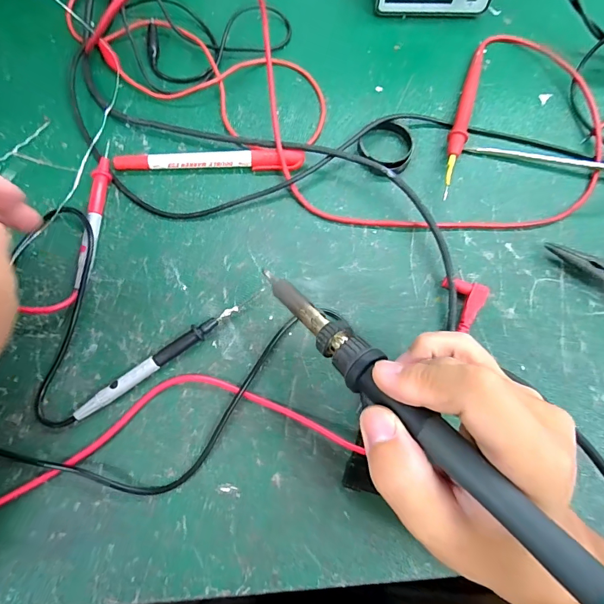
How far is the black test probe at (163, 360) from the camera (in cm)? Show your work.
Edges: (74, 419), (237, 306)
Physical size parallel to the image plane ≈ 12.6 cm
Size in pixels = √((237 − 74)² + (419 − 306)²) = 198 px
Focal length ≈ 410 px
Depth = focal length × physical size / size in pixels = 410 × 12.6 / 198 = 26.1 cm
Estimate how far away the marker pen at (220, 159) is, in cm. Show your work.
Edges: (112, 160), (305, 160)
Physical size parallel to the image plane ≈ 14.3 cm
Size in pixels = 305 − 112 = 193 px
Depth = focal length × physical size / size in pixels = 410 × 14.3 / 193 = 30.4 cm
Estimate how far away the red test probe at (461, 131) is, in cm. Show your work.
Edges: (485, 50), (444, 190)
Physical size parallel to the image plane ≈ 11.5 cm
Size in pixels = √((485 − 444)² + (190 − 50)²) = 146 px
Depth = focal length × physical size / size in pixels = 410 × 11.5 / 146 = 32.3 cm
